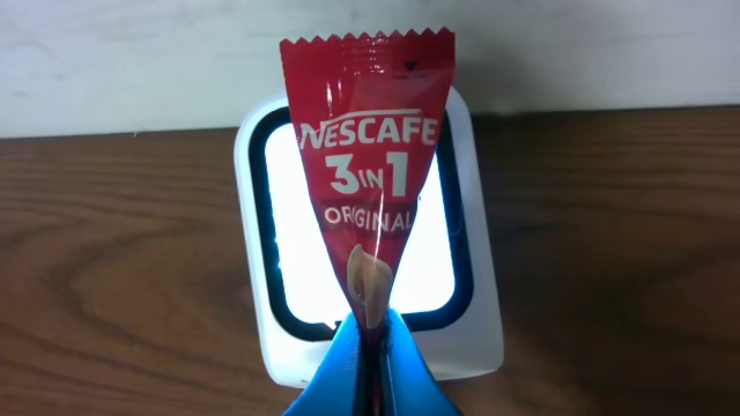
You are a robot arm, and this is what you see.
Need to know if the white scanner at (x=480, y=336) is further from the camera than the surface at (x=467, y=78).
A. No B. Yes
A.
